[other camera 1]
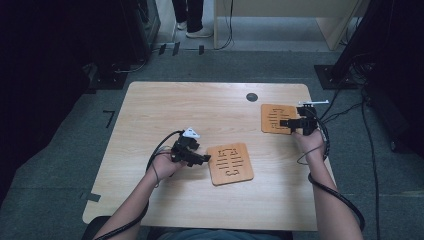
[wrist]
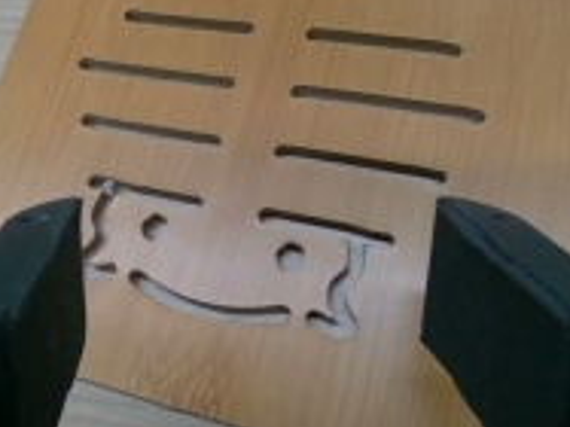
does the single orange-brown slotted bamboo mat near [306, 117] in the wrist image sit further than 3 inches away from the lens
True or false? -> true
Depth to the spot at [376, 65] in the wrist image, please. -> 6.0 inches
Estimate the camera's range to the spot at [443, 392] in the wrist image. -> 5.1 inches
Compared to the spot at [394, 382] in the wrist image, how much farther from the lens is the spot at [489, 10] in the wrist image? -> 0.9 inches
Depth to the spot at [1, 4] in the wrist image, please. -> 7.0 inches
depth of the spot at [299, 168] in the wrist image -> 5.8 inches
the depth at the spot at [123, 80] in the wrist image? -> 6.3 inches
